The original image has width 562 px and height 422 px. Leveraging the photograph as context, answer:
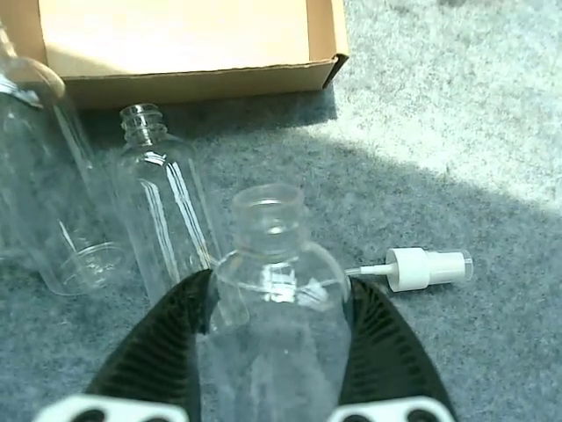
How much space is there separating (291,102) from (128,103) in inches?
3.38

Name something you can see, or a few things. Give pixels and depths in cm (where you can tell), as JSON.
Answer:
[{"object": "cardboard box", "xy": [175, 53], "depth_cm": 21.4}, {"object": "clear bottle", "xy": [277, 326]}]

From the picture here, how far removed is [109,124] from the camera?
0.684ft

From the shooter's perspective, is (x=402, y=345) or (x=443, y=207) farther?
(x=443, y=207)

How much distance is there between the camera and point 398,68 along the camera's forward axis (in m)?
0.231

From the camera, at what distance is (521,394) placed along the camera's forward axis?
0.745 ft

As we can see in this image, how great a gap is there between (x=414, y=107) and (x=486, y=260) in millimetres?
97

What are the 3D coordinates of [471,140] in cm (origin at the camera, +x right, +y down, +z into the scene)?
(10.6, -4.2, 23.3)

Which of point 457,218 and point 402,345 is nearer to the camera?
point 402,345

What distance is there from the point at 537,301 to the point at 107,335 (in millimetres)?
239

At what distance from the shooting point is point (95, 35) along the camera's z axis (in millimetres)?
209

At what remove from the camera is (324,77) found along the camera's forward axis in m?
0.204

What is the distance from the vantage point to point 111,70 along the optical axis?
0.686 ft

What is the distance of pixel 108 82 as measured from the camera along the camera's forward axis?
173 mm

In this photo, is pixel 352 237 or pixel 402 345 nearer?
pixel 402 345

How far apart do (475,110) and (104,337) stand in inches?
9.47

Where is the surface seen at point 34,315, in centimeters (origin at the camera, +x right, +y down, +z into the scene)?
(-12.8, 5.2, 19.8)

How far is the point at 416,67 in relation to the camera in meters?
0.232
